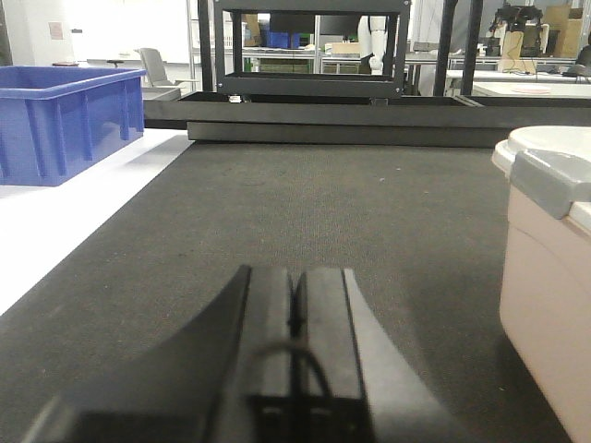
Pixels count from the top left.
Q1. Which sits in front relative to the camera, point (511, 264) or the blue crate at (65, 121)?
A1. point (511, 264)

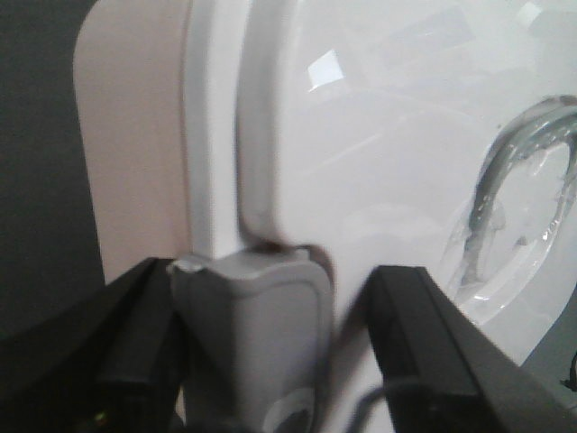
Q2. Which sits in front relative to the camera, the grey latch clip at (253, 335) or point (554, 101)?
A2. grey latch clip at (253, 335)

